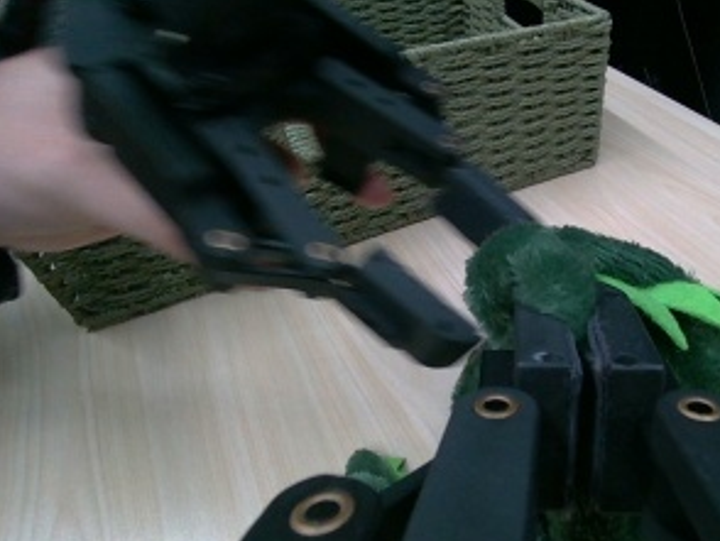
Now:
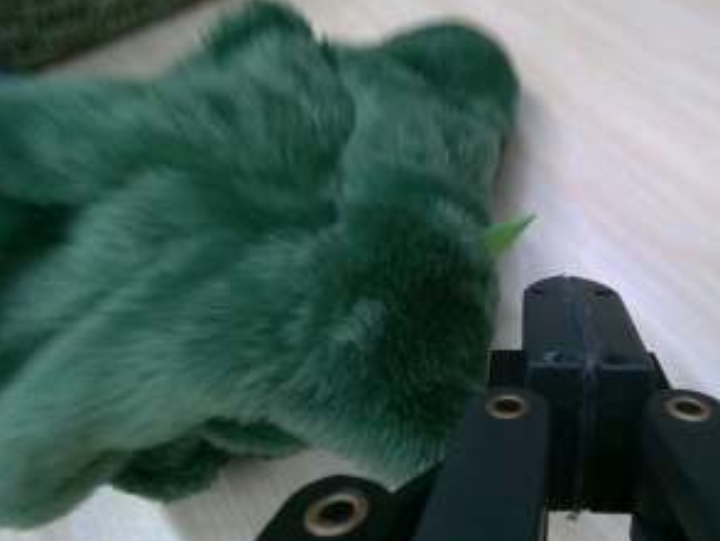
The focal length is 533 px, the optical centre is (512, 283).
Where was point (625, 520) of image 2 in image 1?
out of view
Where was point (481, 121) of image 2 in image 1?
hidden
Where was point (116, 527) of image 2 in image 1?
out of view
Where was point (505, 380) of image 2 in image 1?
on the gripper
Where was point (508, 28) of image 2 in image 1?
hidden
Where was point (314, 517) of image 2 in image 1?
on the gripper
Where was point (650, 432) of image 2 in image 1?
on the gripper
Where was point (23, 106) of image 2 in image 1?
moved
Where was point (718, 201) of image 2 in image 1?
hidden
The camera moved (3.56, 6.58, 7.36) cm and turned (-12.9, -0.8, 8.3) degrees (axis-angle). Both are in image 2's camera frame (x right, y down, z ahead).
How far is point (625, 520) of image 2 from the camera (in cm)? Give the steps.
Match in image 1: out of view, so can't triangulate
Estimated depth ~ 13.1 cm
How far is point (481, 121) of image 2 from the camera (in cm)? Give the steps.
Match in image 1: hidden, so can't triangulate
Estimated depth ~ 17.2 cm
